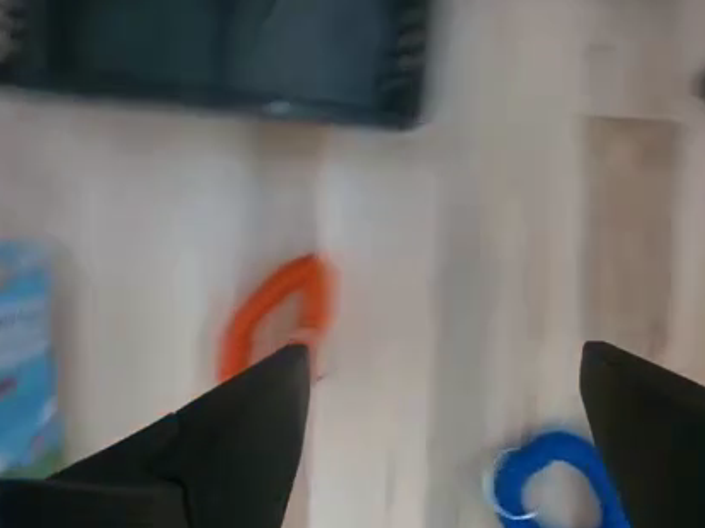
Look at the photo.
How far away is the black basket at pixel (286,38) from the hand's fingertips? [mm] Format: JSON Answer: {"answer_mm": 145}
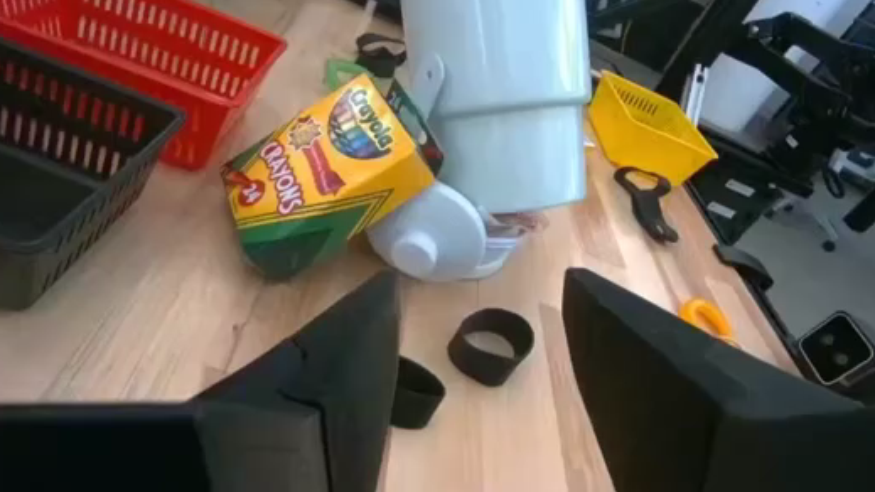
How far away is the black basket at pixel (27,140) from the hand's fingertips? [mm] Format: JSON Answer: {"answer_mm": 284}
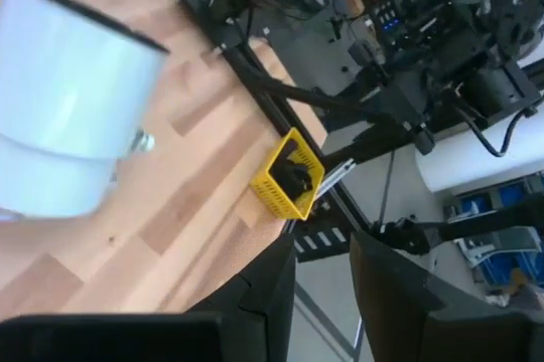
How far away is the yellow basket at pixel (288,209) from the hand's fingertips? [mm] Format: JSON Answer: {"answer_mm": 448}
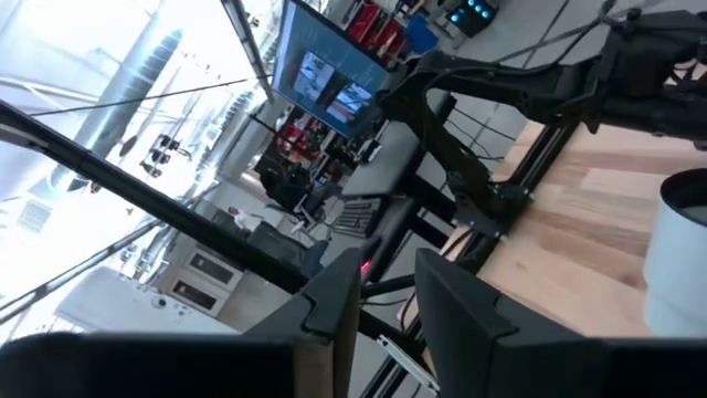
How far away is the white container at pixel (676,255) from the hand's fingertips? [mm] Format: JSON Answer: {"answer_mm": 331}
